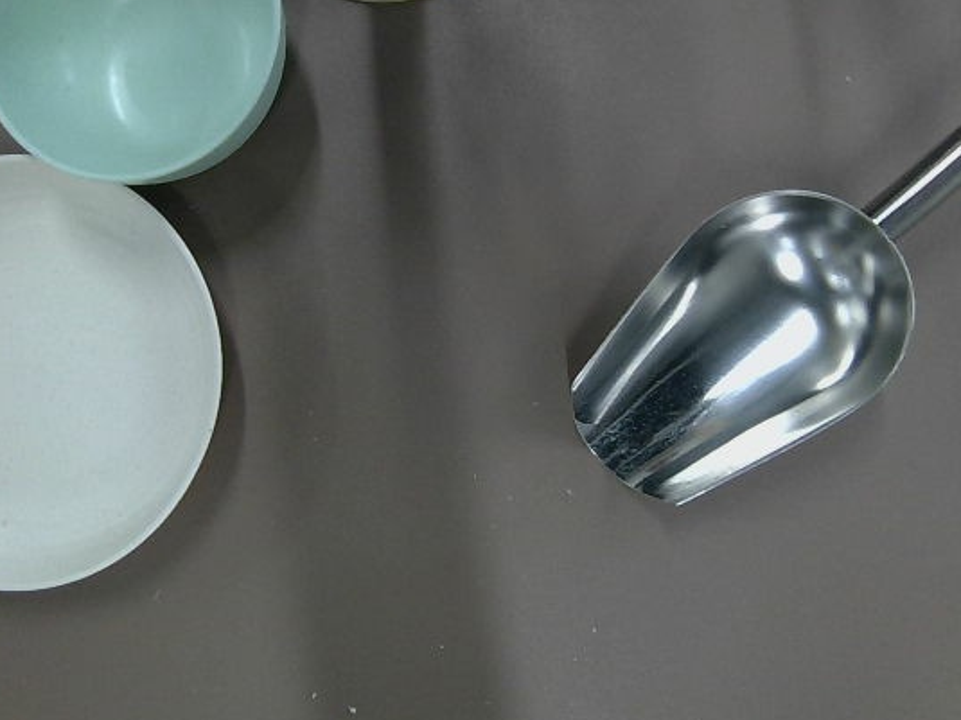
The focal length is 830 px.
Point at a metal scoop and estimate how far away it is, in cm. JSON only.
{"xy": [773, 324], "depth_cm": 34.6}
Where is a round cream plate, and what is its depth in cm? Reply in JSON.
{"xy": [60, 342], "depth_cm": 40.2}
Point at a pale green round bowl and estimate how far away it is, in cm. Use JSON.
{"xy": [132, 43], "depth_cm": 39.5}
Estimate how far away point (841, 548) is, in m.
0.367
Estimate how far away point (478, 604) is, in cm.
38.1
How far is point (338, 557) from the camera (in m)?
0.388
